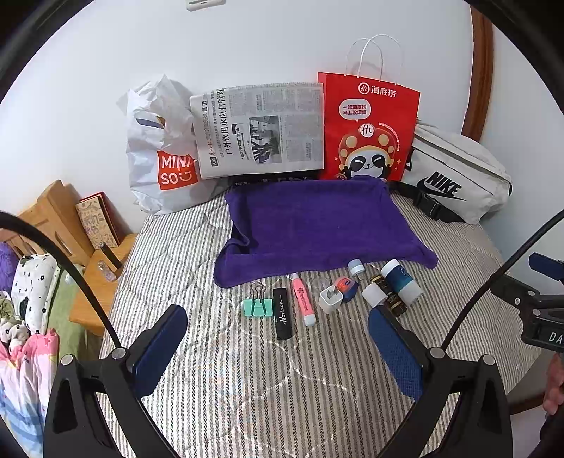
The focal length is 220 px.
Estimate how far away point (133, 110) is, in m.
0.25
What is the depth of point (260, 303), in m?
0.31
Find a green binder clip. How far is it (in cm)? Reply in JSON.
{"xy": [257, 305], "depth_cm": 30.8}
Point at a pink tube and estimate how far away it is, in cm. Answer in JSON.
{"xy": [300, 291], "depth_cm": 31.3}
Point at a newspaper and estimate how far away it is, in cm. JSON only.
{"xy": [265, 128], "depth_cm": 39.8}
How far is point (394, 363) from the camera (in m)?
0.07
